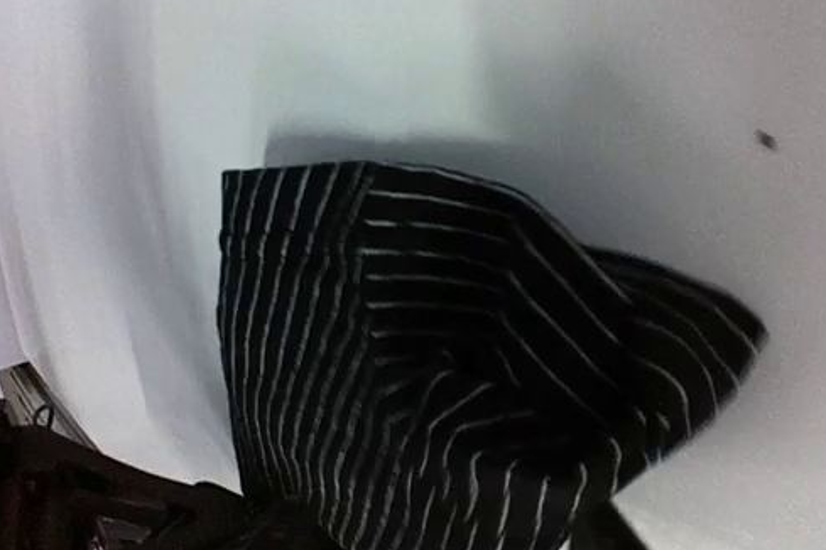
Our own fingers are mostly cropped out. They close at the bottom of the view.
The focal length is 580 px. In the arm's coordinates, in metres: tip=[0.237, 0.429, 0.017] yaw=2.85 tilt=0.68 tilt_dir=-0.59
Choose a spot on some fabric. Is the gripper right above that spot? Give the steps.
Fabric: at (450, 373)
Going straight down, the gripper lands at: (440, 526)
Error right in the picture ≈ -0.003 m
Error up in the picture ≈ 0.027 m
Picture right, in the arm's axes = (cos(yaw), sin(yaw)) = (cos(2.85), sin(2.85)) = (-0.958, 0.287)
Picture up, in the arm's axes = (-sin(yaw), cos(yaw)) = (-0.287, -0.958)
Move = error right × picture right + error up × picture up = -0.003 × (-0.958, 0.287) + 0.027 × (-0.287, -0.958) = (-0.005, -0.027) m
New position = tip + move = (0.237, 0.429) + (-0.005, -0.027) = (0.232, 0.402) m
Length of the move = √((-0.005)² + (-0.027)²) = 0.027 m
Lined up (within 0.02 m)? 0.027 ≥ 0.02, so no
